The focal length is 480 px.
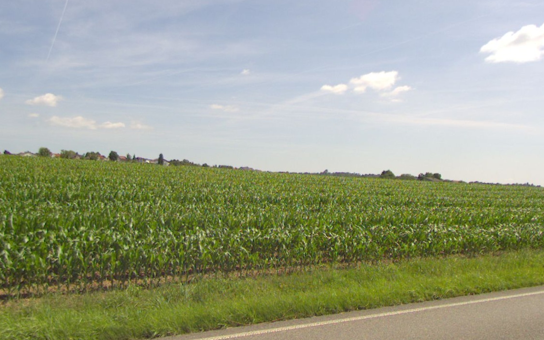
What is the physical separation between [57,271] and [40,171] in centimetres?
49

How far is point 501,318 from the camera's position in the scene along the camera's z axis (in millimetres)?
7056

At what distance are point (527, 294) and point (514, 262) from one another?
4971 mm

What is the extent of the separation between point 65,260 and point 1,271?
0.33 metres

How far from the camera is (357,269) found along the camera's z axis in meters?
11.1

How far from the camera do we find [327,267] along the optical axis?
443 inches

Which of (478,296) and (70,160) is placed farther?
(478,296)

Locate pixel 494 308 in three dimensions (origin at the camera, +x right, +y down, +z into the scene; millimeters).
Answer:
(3406, 2082, 7728)

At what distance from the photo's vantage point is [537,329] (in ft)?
21.3

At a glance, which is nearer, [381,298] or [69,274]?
[69,274]

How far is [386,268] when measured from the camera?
11738 mm

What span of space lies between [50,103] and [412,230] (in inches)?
568

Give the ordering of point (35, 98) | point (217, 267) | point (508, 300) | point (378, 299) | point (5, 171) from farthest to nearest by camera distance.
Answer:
point (217, 267)
point (508, 300)
point (378, 299)
point (35, 98)
point (5, 171)

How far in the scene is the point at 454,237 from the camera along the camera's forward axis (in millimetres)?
15258

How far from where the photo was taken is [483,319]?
6844 mm

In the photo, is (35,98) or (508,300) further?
(508,300)

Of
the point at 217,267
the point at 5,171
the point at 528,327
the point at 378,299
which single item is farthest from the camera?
the point at 217,267

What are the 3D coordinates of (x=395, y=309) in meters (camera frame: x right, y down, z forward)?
(1.84, 2.04, 7.37)

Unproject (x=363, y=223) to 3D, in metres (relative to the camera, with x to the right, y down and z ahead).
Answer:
(2.73, 1.59, 14.92)

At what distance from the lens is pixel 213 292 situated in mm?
8311

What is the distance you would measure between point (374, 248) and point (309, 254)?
1912 millimetres

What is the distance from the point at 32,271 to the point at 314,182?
3580 cm

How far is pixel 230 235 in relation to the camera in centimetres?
1123
